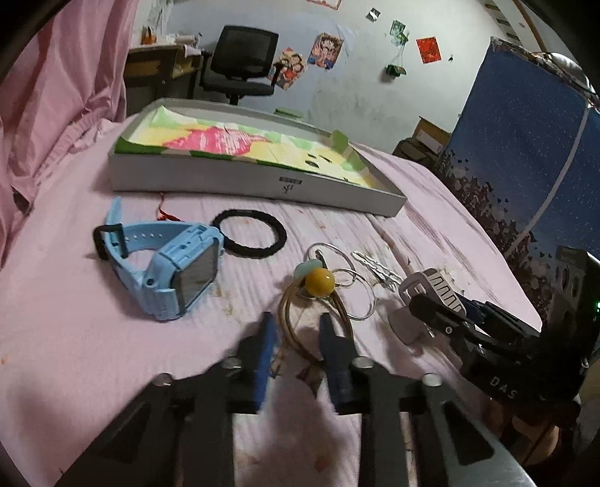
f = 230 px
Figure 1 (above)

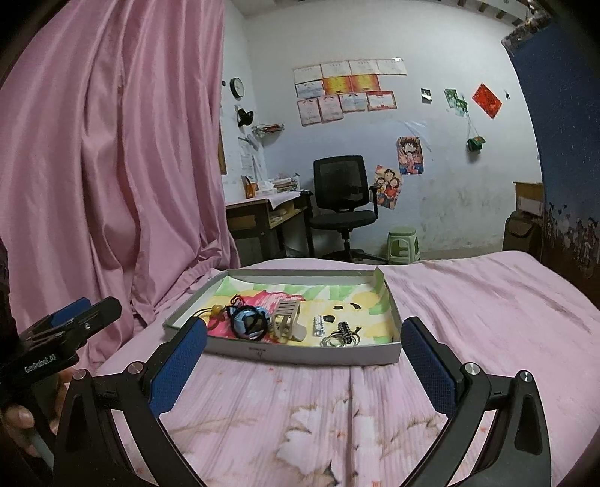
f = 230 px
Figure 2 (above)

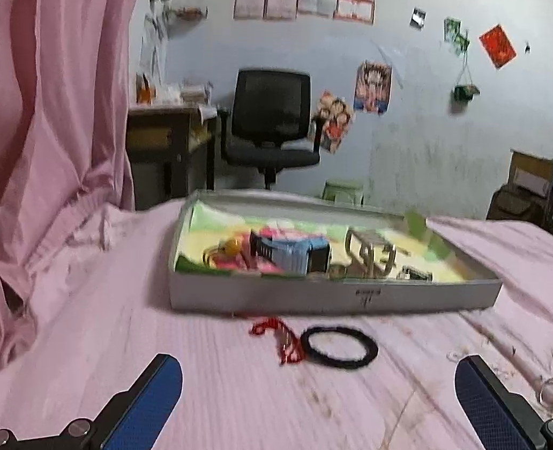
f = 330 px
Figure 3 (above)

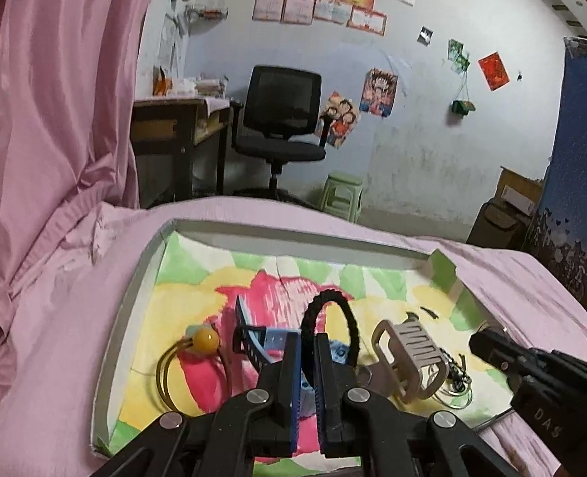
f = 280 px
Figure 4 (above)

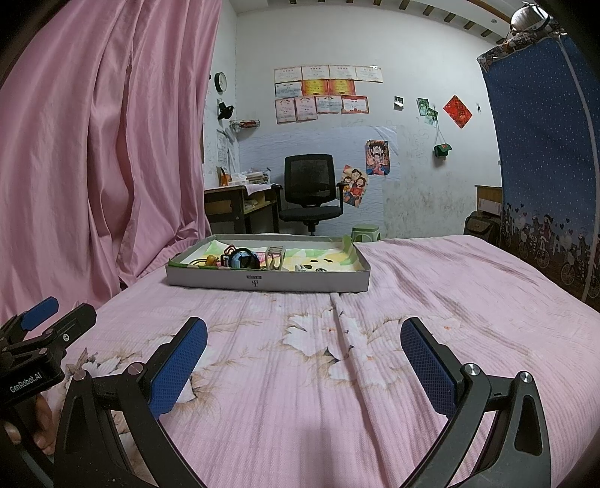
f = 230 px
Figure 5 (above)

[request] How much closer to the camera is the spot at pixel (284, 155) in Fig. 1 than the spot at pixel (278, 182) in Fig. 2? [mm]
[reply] 1436
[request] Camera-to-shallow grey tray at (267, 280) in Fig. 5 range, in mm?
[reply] 337
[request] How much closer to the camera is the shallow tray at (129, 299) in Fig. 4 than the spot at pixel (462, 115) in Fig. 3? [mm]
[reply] 1973
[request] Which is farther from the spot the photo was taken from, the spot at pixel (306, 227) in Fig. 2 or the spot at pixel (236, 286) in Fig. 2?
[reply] spot at pixel (306, 227) in Fig. 2
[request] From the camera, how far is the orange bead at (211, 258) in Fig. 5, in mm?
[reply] 421
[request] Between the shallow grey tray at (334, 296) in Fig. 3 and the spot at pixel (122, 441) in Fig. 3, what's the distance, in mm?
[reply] 211
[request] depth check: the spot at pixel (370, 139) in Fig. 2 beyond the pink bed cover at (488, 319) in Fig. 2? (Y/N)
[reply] Y
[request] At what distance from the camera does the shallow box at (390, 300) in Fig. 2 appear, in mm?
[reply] 344
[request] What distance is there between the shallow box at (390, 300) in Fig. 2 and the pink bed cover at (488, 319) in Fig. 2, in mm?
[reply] 175
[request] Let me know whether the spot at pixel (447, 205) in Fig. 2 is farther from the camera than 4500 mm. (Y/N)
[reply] N
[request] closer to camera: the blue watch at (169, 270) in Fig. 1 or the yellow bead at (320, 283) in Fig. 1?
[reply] blue watch
